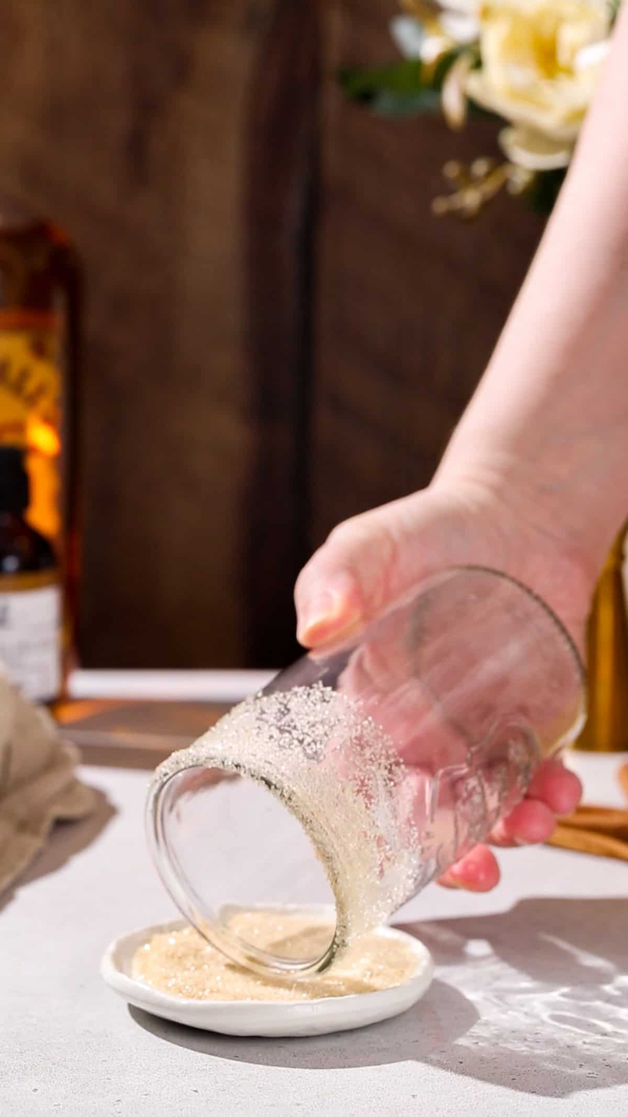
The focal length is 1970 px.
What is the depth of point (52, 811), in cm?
72.9
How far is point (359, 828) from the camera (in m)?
0.523
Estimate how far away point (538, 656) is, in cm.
61.5
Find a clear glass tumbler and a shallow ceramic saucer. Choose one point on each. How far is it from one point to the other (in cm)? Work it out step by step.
Clear glass tumbler: at (368, 764), depth ≈ 53.3 cm
Shallow ceramic saucer: at (266, 1010), depth ≈ 52.5 cm
Difference across the image ≈ 7.0 cm
Depth difference = 53.3 - 52.5 = 0.8 cm
Distance = √(difference across the image² + depth difference²) = √(7.0² + 0.8²) = 7.0 cm
